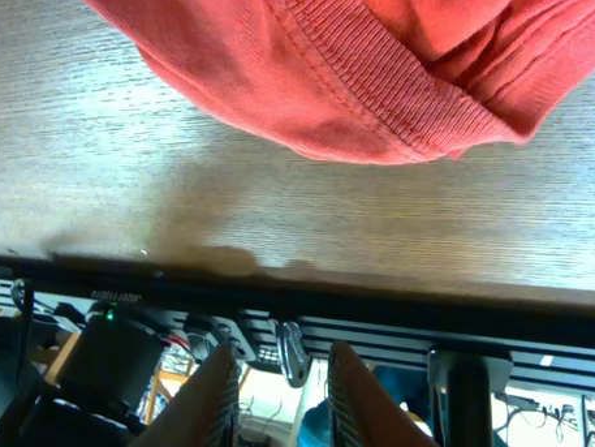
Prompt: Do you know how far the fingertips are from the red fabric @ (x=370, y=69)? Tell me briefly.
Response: The red fabric sits 7.7 cm from the gripper's fingertips.

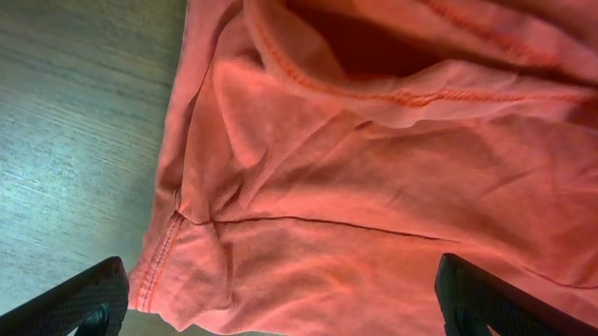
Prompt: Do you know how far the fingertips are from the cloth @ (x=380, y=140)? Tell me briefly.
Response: The cloth sits 8.4 cm from the gripper's fingertips.

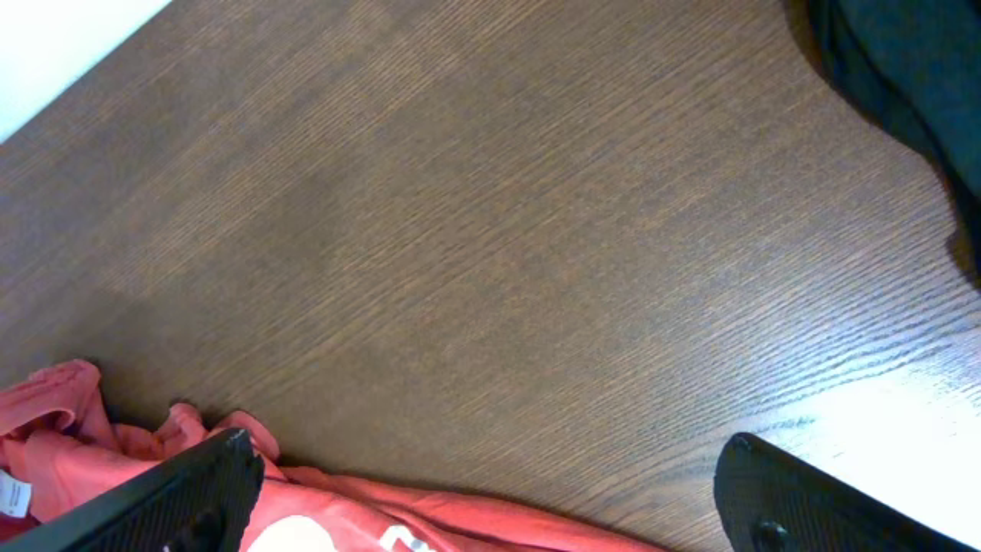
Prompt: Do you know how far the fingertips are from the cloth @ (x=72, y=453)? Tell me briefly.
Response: The cloth @ (x=72, y=453) sits 31.4 cm from the gripper's fingertips.

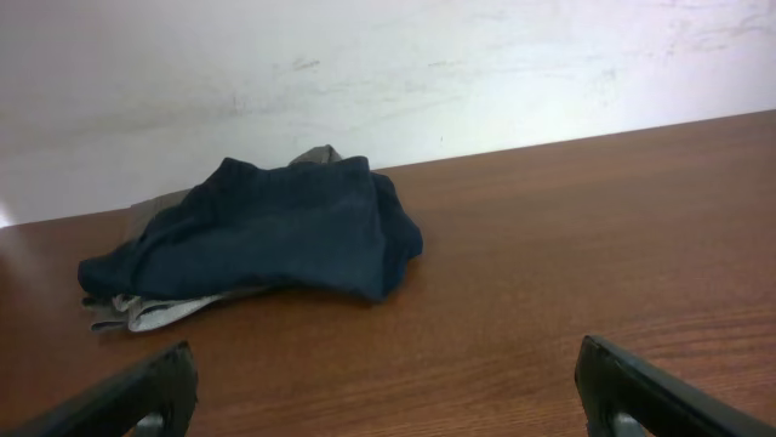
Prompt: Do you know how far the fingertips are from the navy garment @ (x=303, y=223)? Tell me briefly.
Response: The navy garment sits 32.2 cm from the gripper's fingertips.

